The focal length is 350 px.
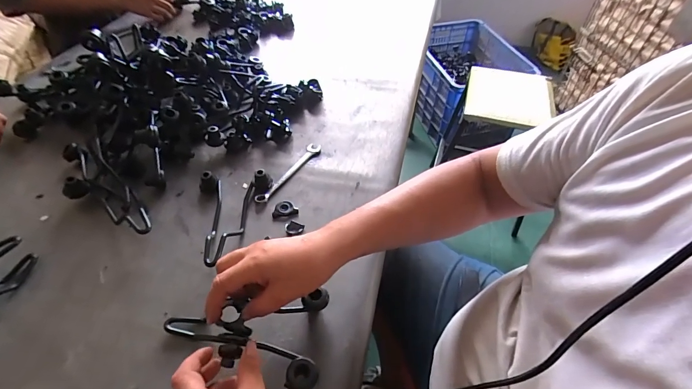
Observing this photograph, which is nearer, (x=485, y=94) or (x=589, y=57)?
(x=485, y=94)

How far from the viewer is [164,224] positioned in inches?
21.06

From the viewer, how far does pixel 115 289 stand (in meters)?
0.467

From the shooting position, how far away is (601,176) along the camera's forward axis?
0.284 metres

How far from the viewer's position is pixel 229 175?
2.013 feet

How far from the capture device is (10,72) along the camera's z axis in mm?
1480

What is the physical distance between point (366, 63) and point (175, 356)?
1836mm

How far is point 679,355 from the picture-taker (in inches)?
7.47

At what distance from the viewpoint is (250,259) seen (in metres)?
0.358

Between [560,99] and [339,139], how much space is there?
1.522 metres

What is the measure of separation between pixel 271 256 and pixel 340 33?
5.160 feet

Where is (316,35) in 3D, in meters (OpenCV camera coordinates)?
(-0.145, -0.775, 1.692)

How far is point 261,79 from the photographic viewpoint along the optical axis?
763 mm

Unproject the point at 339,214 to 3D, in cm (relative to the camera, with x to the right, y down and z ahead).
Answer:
(-1.0, 3.2, 56.3)

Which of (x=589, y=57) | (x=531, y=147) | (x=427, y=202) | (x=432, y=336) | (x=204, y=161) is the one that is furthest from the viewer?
(x=589, y=57)

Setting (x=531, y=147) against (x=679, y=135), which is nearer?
(x=679, y=135)

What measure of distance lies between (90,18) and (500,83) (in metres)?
1.358

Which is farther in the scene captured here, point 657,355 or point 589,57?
point 589,57

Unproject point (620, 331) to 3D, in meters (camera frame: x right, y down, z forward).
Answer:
(0.182, 0.091, 0.231)

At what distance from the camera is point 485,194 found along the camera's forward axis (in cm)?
44.7

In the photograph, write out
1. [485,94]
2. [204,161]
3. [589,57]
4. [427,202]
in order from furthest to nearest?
1. [589,57]
2. [485,94]
3. [204,161]
4. [427,202]

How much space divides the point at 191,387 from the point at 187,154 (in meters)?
0.416

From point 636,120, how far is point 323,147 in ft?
1.579
